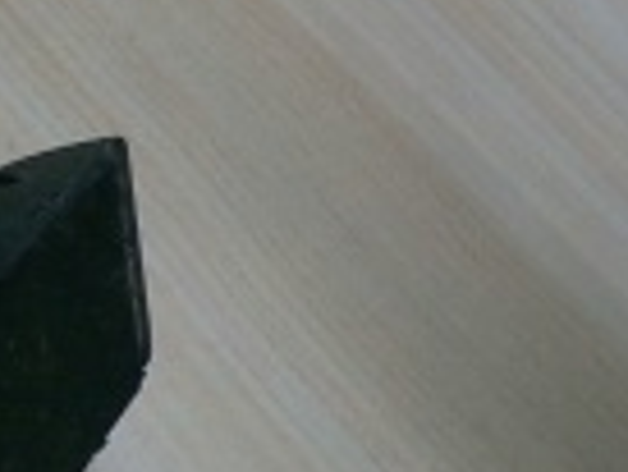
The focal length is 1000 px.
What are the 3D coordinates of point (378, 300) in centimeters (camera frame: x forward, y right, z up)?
(18.3, 1.2, -1.1)

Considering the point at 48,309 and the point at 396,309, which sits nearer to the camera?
the point at 48,309

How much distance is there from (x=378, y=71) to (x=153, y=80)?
4.4cm

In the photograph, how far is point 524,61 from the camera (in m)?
0.18

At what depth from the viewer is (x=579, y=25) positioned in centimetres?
18.4

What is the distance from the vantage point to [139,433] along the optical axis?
0.19m

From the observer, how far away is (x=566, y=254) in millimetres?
177

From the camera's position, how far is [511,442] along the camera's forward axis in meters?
0.17

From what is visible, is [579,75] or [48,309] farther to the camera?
[579,75]

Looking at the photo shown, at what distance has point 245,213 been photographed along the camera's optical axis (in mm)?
192

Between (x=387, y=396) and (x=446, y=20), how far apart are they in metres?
0.07

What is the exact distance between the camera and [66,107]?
20.5cm

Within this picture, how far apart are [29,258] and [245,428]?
111 millimetres

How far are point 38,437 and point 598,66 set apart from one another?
5.22 inches

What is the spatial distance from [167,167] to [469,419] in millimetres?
74

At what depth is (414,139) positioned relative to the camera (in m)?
0.19

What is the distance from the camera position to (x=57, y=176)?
0.288 ft

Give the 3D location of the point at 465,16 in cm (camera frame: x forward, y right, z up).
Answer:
(19.0, 2.9, 4.3)

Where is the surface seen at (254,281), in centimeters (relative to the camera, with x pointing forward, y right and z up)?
(18.9, -1.0, -0.8)

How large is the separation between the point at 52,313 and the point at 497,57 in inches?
4.90
